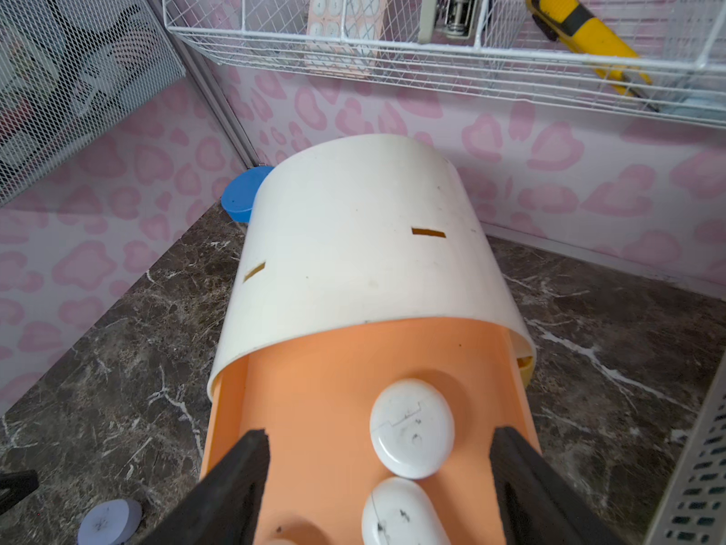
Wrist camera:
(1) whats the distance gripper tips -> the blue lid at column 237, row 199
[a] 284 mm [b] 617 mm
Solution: a
